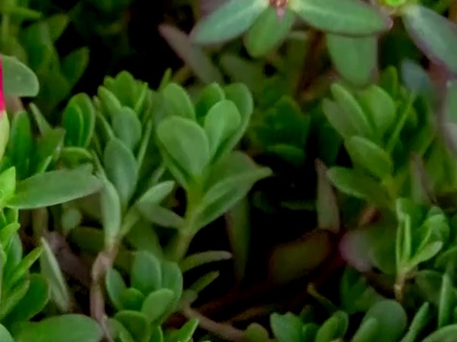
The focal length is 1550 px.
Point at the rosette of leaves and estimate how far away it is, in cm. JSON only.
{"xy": [206, 152], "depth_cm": 28.6}
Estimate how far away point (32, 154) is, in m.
0.293
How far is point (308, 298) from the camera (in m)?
0.317
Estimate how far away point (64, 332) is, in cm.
27.0
